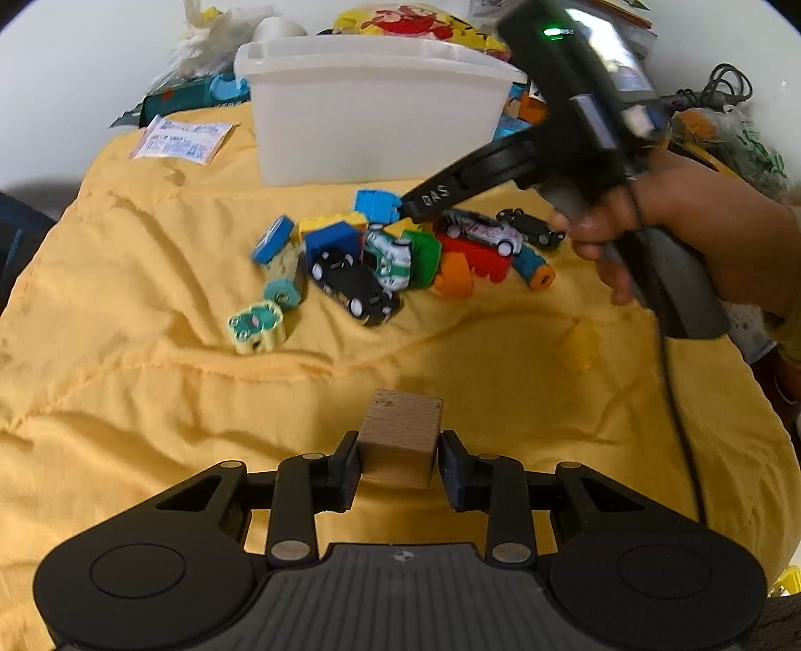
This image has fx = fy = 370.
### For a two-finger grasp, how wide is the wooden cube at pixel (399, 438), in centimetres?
It's about 2.8 cm across.

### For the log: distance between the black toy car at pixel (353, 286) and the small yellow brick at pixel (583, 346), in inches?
The distance is about 5.8 in.

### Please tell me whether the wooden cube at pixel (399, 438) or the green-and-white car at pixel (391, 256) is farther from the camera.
Probably the green-and-white car.

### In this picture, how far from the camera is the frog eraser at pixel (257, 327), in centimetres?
The depth is 19.5 cm.

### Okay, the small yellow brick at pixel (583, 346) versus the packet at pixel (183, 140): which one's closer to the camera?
That's the small yellow brick.

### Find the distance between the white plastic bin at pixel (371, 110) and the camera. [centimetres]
Roughly 28.0 cm.

